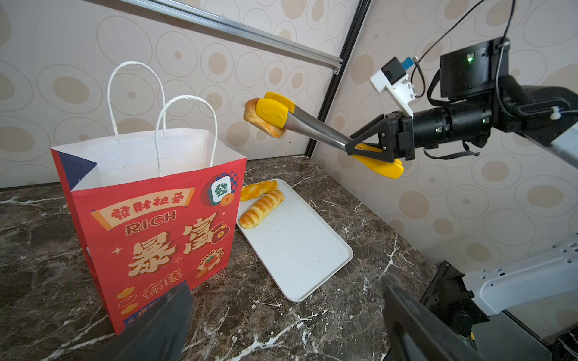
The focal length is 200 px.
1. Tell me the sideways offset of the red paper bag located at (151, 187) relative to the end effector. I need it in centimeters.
14.9 cm left.
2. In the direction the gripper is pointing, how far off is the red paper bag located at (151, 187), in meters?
0.133 m.
